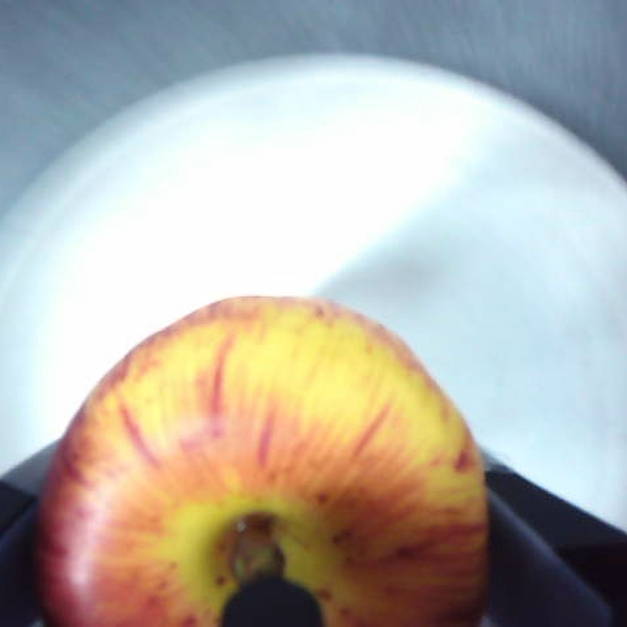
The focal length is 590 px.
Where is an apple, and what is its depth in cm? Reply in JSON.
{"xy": [271, 438], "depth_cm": 8.9}
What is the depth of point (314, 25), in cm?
18.2
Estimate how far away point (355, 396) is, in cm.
9.1
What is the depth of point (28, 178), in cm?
19.1
